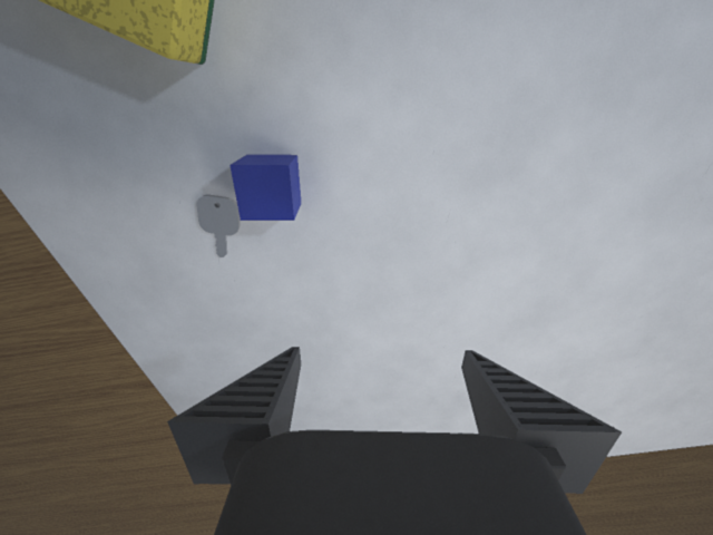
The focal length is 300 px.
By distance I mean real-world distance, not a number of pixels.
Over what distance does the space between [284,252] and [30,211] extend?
6.99 inches

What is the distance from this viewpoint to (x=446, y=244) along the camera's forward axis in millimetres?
234

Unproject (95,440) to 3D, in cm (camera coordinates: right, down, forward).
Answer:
(-133.7, 88.6, 155.5)

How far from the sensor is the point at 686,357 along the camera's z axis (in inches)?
11.90

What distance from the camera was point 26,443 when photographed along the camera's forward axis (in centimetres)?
155.3

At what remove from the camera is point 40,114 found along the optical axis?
184 mm

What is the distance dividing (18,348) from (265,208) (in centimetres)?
172.0

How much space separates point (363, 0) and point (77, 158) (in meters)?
0.202

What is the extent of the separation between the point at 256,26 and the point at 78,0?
0.076m

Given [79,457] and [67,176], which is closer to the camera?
[67,176]

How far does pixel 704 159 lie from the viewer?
206 millimetres

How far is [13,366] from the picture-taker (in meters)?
1.280

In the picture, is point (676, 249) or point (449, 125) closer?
point (449, 125)

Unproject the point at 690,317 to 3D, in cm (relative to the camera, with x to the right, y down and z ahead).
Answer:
(30.3, 4.5, 27.6)

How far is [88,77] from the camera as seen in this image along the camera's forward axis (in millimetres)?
176

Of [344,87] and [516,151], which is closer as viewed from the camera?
[344,87]

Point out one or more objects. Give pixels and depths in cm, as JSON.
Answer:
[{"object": "key", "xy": [218, 219], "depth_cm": 21.6}, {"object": "block", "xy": [266, 187], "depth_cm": 17.7}]

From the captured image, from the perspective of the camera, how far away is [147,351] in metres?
0.283
